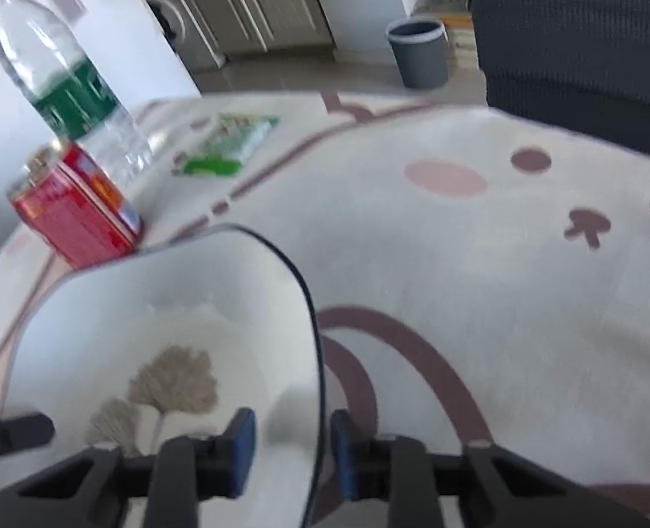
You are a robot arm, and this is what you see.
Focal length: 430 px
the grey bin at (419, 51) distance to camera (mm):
1479
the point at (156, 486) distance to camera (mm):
64
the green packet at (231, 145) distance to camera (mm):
314
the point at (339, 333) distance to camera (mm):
189
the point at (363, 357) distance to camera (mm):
178
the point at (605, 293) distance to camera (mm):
161
